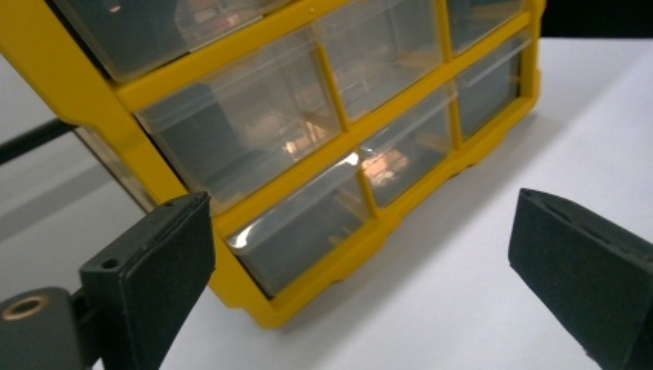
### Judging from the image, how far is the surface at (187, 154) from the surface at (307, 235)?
4.6 inches

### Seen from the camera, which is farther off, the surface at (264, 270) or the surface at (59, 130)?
the surface at (59, 130)

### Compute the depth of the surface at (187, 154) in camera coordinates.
7.7 inches

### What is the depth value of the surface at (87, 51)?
6.3 inches

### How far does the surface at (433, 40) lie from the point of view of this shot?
11.0 inches

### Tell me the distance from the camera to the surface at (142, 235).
2.7 inches

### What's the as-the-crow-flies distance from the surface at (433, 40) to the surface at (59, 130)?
37.3 inches

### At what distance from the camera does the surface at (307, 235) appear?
10.7 inches

